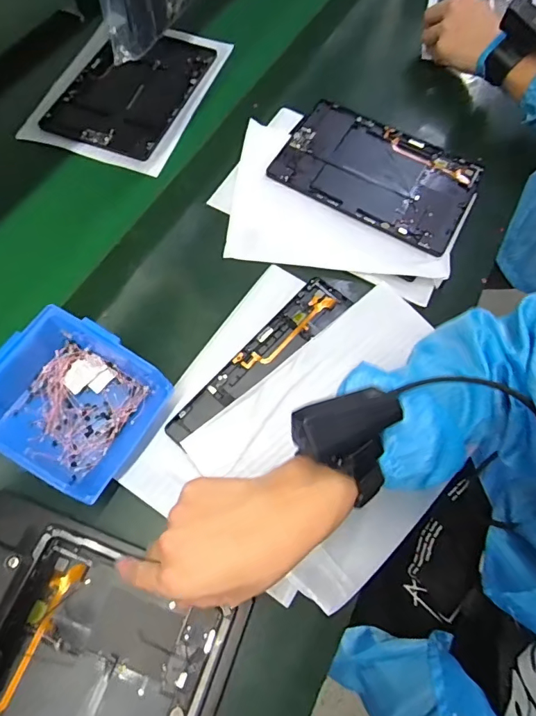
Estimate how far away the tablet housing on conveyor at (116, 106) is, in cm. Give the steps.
Edges: (38, 124), (217, 54)
Actual size ~ 26.6 cm
Size in the image = sqrt((217 - 38)**2 + (124 - 54)**2) = 192 px
Focal length ~ 440 px
Depth = focal length * actual size / size in the image = 440 * 26.6 / 192 = 61.0 cm
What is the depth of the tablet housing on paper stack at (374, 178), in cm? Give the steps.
Edges: (289, 135), (465, 215)
Actual size ~ 24.1 cm
Size in the image = sqrt((465 - 289)**2 + (215 - 135)**2) = 193 px
Depth = focal length * actual size / size in the image = 440 * 24.1 / 193 = 54.9 cm
